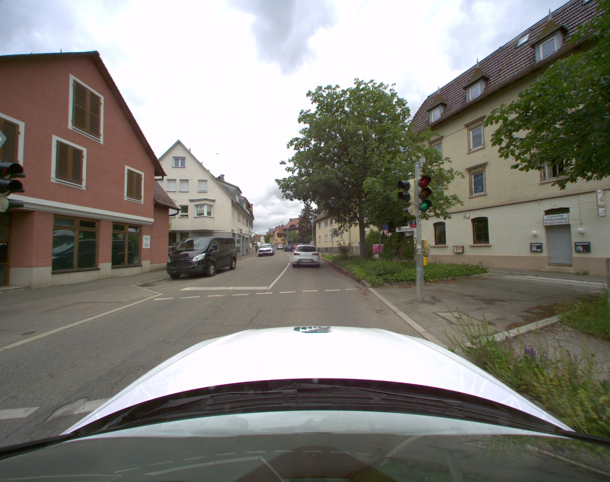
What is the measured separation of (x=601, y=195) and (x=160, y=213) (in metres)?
23.2

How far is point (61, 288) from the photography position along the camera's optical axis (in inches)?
315

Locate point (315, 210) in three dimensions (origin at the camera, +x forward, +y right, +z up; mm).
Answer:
(57534, 1645, 7385)

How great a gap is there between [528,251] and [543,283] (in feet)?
24.1

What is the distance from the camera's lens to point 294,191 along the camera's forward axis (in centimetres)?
1292

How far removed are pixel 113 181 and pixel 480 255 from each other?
22.2 metres

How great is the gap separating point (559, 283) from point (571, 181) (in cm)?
506

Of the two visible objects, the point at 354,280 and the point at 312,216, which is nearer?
the point at 354,280

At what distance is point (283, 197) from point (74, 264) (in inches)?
383

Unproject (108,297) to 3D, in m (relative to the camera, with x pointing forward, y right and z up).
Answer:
(6.43, -5.65, -1.62)

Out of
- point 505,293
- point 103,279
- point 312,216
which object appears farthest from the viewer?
point 312,216

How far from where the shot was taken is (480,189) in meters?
16.4

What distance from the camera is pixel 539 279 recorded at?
9800 millimetres

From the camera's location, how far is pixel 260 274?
11188mm

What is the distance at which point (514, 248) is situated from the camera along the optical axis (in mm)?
14426

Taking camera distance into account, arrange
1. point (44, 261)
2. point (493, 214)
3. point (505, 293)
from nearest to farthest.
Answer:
point (505, 293), point (44, 261), point (493, 214)

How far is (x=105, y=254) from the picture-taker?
1037 cm

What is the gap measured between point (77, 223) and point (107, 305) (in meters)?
6.14

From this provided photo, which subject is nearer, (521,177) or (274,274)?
(274,274)

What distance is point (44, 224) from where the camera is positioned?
8.10 meters

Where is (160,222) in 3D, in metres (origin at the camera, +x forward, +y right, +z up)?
(13.95, -9.12, 1.02)

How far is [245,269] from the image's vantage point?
1345 centimetres

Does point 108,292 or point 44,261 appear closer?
point 108,292
